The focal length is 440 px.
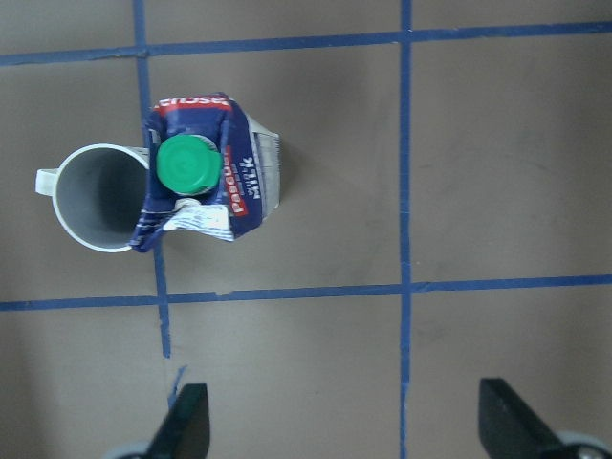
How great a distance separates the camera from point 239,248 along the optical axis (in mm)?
440

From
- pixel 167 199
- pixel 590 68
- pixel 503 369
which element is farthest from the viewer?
pixel 503 369

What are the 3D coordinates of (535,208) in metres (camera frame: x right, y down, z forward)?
(0.220, -0.020, 0.429)

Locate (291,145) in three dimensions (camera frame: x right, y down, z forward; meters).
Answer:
(-0.016, -0.079, 0.422)

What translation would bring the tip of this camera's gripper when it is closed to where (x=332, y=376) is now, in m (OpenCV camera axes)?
(0.013, 0.095, 0.302)

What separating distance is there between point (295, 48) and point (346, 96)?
0.209 feet

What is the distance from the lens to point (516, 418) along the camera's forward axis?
0.119 metres

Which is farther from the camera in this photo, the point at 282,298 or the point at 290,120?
the point at 282,298

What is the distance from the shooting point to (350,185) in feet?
1.403

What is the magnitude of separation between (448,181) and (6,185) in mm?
429

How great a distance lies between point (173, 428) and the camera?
11.6 cm

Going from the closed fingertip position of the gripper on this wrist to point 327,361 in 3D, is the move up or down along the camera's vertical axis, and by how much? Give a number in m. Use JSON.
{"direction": "down", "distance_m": 0.079}

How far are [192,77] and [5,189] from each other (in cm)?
21.7

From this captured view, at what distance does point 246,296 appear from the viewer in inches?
17.68

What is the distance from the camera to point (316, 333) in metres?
0.454

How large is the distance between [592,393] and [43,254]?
1.907 ft

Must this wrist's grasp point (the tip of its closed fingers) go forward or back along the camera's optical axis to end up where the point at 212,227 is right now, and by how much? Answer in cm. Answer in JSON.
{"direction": "forward", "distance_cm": 7.4}

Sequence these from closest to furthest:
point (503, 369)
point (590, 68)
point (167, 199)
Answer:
point (167, 199)
point (590, 68)
point (503, 369)

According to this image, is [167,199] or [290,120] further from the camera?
[290,120]

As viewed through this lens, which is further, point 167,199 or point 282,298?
point 282,298

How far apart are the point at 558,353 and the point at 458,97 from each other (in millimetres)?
279

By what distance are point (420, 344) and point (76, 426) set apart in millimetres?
378

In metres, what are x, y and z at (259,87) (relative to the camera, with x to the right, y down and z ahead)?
(-0.045, -0.132, 0.413)

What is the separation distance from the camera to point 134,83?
0.414 meters

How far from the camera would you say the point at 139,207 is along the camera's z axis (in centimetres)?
43.1

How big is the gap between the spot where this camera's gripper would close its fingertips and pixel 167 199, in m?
0.141

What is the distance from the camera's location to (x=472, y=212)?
431 mm
